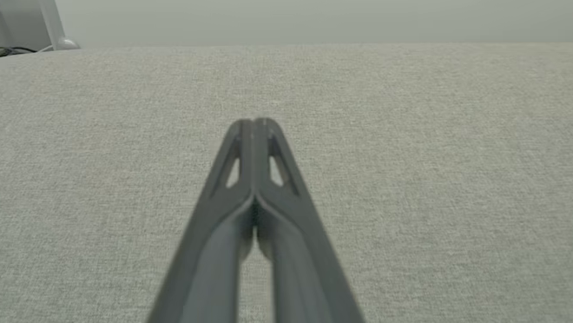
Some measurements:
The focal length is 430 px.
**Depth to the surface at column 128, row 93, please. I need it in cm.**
36.9 cm.

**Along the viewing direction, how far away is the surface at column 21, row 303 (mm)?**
227 mm.

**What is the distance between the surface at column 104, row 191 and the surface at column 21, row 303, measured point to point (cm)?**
8.3 cm.

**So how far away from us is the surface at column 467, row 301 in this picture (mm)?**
244 mm.

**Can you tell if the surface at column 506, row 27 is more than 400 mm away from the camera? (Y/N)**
Y.

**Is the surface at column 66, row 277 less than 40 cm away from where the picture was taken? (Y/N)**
Y.

